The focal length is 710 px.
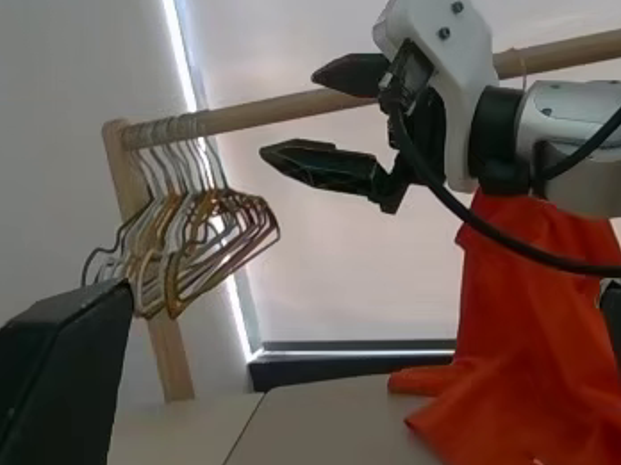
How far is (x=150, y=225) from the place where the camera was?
0.737 metres

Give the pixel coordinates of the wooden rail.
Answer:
(300, 106)

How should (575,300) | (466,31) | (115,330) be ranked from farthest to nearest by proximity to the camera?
(575,300) > (466,31) > (115,330)

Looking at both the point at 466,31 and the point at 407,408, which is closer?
the point at 466,31

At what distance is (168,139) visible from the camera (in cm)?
75.6

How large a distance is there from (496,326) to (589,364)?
10.4cm

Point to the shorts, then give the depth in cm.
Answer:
[539, 375], 57.3 cm

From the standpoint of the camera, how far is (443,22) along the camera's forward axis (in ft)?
1.136

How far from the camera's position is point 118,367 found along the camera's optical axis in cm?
9.7

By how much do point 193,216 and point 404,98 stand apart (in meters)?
0.420

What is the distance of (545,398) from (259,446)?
266 millimetres

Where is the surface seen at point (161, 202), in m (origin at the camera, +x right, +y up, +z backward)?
(-0.161, 0.032, -0.763)

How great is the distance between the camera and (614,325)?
10.5 centimetres

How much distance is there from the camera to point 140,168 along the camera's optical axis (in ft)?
2.533

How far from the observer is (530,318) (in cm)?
57.9

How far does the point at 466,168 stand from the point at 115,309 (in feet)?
0.996

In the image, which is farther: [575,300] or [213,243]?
[213,243]

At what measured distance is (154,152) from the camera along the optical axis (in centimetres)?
77.1

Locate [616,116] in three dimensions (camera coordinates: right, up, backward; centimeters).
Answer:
(14.7, 5.5, -34.2)
